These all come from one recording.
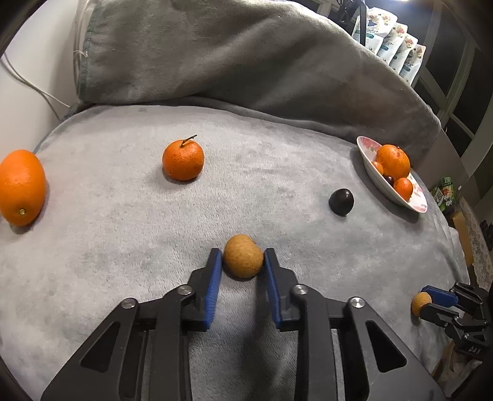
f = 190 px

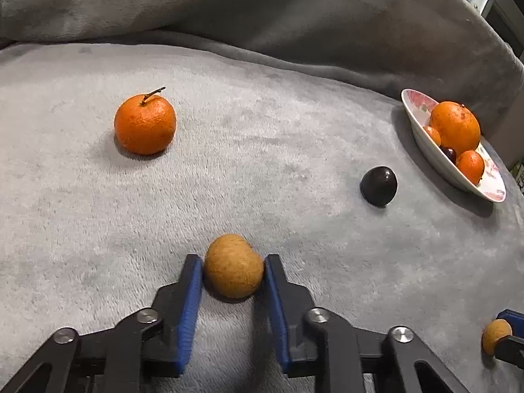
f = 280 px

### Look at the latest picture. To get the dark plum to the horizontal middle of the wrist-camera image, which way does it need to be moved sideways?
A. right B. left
B.

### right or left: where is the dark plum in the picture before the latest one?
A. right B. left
A.

